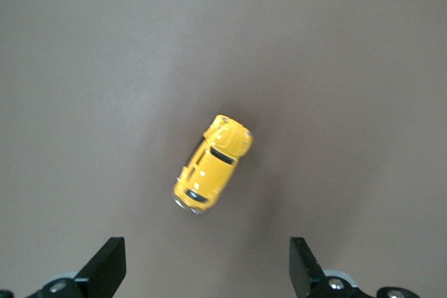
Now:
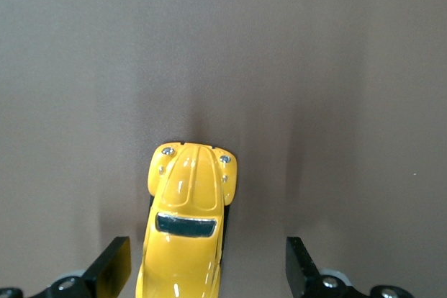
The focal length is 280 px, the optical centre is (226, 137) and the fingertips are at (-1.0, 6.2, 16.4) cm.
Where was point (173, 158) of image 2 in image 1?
[226, 124]
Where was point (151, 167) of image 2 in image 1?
[214, 123]
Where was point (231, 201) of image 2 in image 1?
[244, 155]
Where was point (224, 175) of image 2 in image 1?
[245, 141]
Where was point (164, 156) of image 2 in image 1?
[222, 121]
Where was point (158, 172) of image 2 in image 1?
[217, 127]
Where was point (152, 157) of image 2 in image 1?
[215, 118]
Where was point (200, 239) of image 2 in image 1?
[226, 164]
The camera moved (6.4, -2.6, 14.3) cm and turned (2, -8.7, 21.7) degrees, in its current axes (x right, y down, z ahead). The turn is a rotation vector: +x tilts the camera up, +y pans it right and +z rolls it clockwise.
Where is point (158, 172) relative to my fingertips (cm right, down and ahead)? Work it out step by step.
Match in image 1: (217, 127)
Lens distortion: small
Without the rotation = (217, 127) rotated by (-2, 8.7, -21.7) degrees = (257, 133)
Shift in x = 257 − 158 = 99 px
Pixels from centre = 257 − 226 = 31 px
Depth = (focal length × move right − pixels from centre × move ahead) / shift = (280 × 6.4 − 31 × 14.3) / 99 = (1792 − 443.3) / 99 = 1348.7 / 99 = 13.6 cm
Right of the camera = (x − centre x) × depth / focal length = (158 − 226) × 13.6 / 280 = -3.3 cm
Down from the camera = (y − centre y) × depth / focal length = (172 − 137) × 13.6 / 280 = 1.7 cm
Offset = (right, down, depth) − fingertips = (-3.3, 1.7, 13.6) − (-1.0, 6.2, 16.4) = (-2.3, -4.5, -2.8) cm
Would closing now pinch that exact spot? no
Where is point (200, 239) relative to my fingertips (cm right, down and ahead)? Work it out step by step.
Match in image 1: (226, 164)
Lens distortion: small
Without the rotation = (226, 164) rotated by (-2, 8.7, -21.7) degrees = (280, 164)
Shift in x = 280 − 200 = 80 px
Pixels from centre = 280 − 226 = 54 px
Depth = (focal length × move right − pixels from centre × move ahead) / shift = (280 × 6.4 − 54 × 14.3) / 80 = (1792 − 772.2) / 80 = 1019.8 / 80 = 12.7 cm
Right of the camera = (x − centre x) × depth / focal length = (200 − 226) × 12.7 / 280 = -1.2 cm
Down from the camera = (y − centre y) × depth / focal length = (239 − 137) × 12.7 / 280 = 4.6 cm
Offset = (right, down, depth) − fingertips = (-1.2, 4.6, 12.7) − (-1.0, 6.2, 16.4) = (-0.2, -1.6, -3.7) cm
Would closing now pinch that exact spot? no
